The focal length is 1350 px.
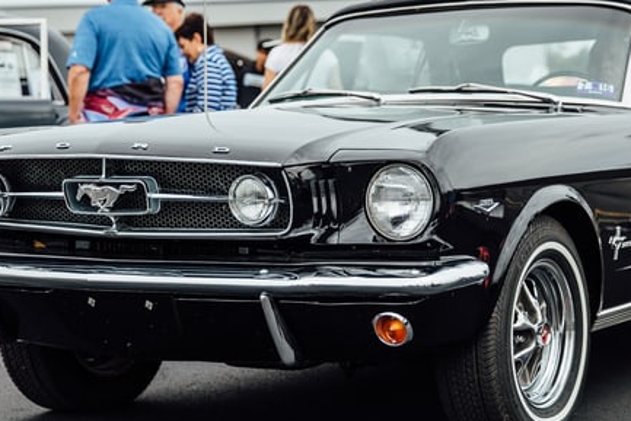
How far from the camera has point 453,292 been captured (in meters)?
3.62

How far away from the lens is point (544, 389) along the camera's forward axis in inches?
167

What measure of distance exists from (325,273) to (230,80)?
491 centimetres

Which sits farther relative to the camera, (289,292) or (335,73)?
(335,73)

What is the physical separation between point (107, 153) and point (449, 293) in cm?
109

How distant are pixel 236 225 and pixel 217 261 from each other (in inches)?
4.6

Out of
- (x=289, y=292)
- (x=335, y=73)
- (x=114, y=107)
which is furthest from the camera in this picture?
(x=114, y=107)

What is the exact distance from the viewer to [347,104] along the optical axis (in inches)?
193

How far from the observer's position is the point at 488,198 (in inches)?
149

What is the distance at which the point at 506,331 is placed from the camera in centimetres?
387

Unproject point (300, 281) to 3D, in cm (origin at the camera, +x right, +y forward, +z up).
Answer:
(-4, 360, -19)

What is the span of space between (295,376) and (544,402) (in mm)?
1586

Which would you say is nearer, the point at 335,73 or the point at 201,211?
the point at 201,211

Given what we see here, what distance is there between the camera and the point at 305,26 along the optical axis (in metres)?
8.69

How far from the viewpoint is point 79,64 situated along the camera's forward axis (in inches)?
288

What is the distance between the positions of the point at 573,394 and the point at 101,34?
13.1ft

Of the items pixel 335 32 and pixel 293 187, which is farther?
pixel 335 32

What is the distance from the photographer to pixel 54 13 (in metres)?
44.8

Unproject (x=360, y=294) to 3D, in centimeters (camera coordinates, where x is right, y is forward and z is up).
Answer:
(12, 357, -22)

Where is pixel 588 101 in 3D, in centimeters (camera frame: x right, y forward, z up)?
(99, 483, 40)

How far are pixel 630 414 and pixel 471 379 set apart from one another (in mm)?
995

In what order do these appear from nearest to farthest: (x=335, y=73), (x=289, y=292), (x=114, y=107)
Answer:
(x=289, y=292)
(x=335, y=73)
(x=114, y=107)

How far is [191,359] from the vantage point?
389cm
